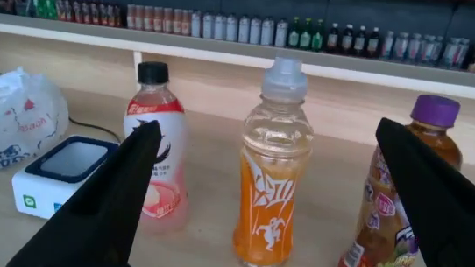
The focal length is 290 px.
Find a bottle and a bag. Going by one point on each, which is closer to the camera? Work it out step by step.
Bottle: at (277, 129), depth ≈ 24.9 cm
Bag: at (19, 122), depth ≈ 43.6 cm
Compare the depths: 24.9 < 43.6
Closer to the camera: bottle
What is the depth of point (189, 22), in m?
2.103
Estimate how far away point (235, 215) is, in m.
0.369
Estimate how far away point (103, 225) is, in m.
0.073
